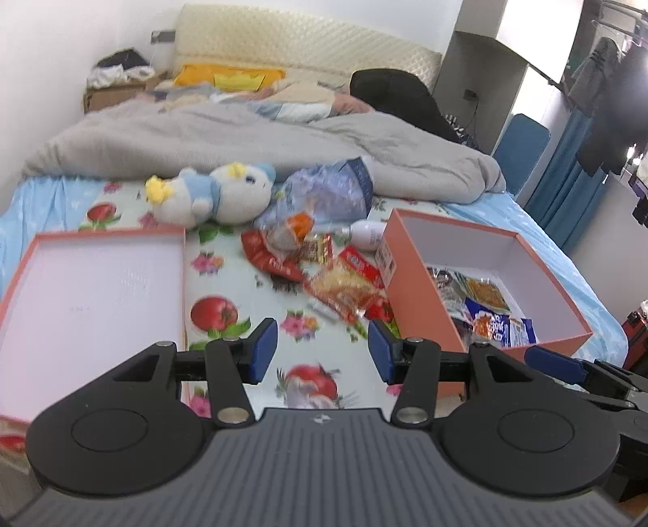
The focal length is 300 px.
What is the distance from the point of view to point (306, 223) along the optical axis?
20.83 inches

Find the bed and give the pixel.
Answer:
(60, 195)

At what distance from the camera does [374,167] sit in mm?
766

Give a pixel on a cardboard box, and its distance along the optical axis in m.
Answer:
(113, 95), 1.217 m

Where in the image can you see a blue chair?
(522, 150)

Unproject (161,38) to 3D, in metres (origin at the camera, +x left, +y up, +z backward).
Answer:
(1.074, 1.436, -1.410)

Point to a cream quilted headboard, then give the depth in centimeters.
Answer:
(303,41), 157.5 centimeters

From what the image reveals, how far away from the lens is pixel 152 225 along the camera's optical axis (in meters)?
0.508

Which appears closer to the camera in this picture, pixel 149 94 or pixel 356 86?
pixel 149 94

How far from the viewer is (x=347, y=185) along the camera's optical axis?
23.68 inches

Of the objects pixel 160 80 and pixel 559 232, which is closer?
pixel 160 80

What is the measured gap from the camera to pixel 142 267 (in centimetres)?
42.6

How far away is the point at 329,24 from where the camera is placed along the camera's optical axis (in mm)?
1524

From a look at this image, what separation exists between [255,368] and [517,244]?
676mm

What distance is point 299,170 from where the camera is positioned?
678mm

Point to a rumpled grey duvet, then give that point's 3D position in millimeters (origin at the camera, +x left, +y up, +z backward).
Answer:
(243, 142), at (201, 281, -707)

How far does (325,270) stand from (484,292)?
32.3 cm

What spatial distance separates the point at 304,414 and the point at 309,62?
6.722 feet

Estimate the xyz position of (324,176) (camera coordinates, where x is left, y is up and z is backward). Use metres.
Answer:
(-0.002, 0.159, -0.607)

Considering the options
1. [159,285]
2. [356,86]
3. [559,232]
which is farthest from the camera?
[559,232]

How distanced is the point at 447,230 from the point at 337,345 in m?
0.321

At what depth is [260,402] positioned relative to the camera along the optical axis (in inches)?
12.58
